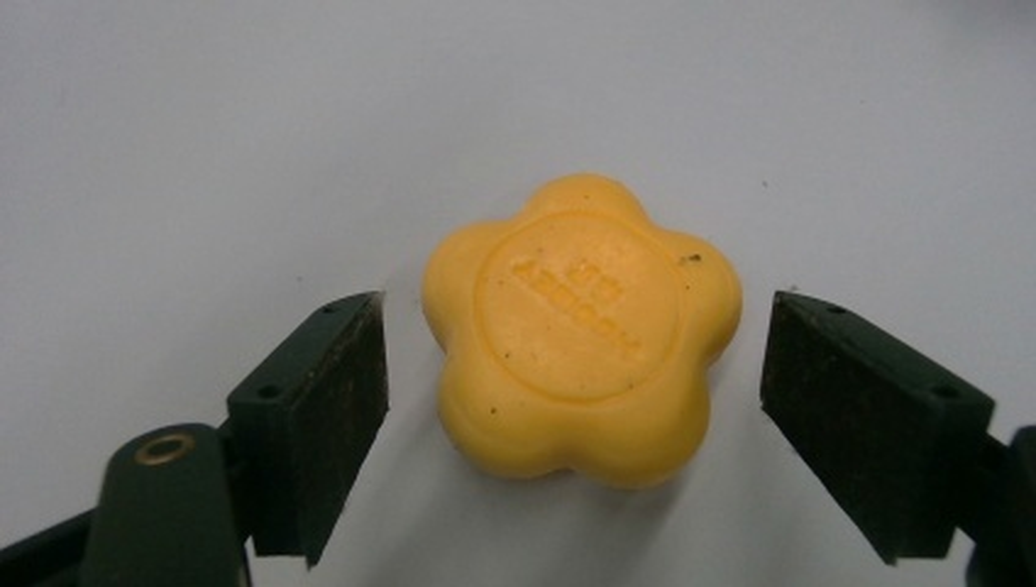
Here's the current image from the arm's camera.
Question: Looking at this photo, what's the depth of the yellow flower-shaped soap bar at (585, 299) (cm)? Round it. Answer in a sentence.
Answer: The camera sees the yellow flower-shaped soap bar at (585, 299) at a depth of 10 cm.

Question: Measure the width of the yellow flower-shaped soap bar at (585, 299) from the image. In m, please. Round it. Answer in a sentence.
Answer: The yellow flower-shaped soap bar at (585, 299) has a width of 0.06 m.

